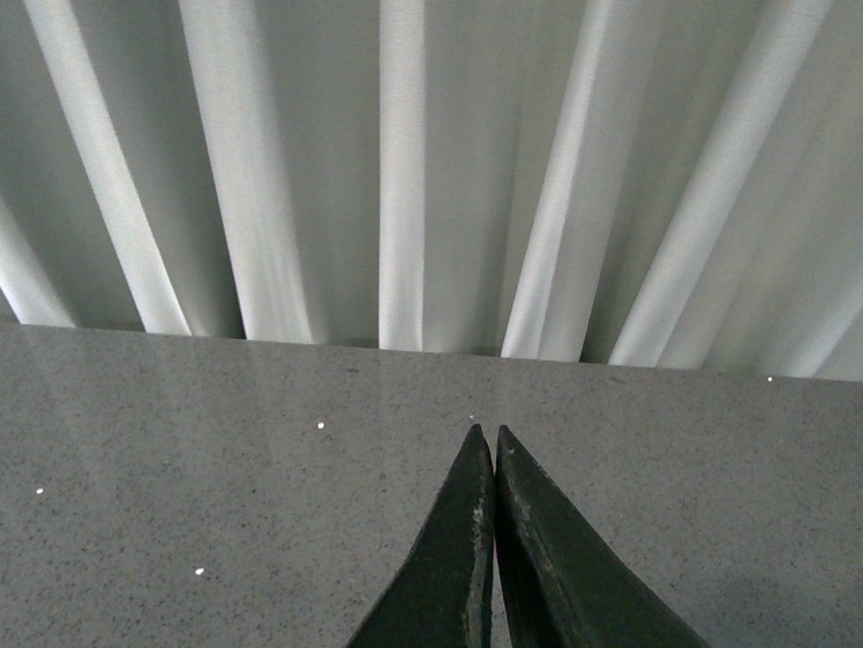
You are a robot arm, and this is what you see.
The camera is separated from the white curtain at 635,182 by 48.6 cm.
